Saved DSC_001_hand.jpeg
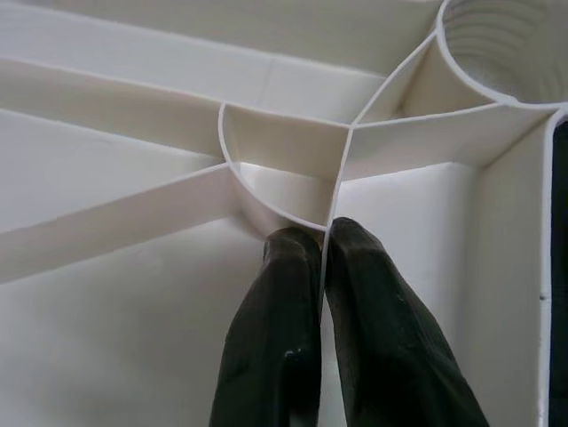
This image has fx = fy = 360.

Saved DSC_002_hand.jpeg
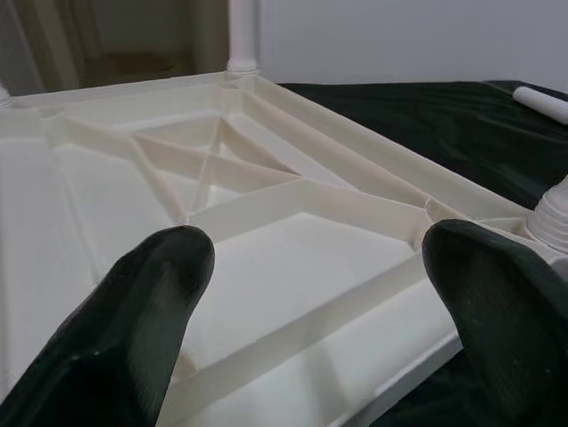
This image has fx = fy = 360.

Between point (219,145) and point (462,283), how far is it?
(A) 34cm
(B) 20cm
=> A
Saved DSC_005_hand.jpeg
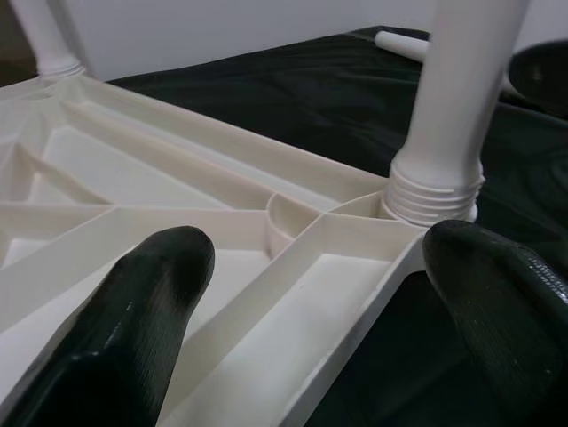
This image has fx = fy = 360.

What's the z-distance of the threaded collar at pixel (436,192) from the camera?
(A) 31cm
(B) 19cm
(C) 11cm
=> B
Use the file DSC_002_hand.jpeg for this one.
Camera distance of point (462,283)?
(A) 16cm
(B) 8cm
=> B
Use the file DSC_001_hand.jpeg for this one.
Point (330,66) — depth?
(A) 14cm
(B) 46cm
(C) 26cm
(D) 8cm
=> A
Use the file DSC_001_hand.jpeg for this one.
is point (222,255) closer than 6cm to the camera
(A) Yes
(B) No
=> B
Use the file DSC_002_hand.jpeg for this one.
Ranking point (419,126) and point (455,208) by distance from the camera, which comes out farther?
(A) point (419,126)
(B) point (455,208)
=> A
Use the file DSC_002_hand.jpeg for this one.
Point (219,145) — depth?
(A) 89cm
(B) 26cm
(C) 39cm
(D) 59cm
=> C
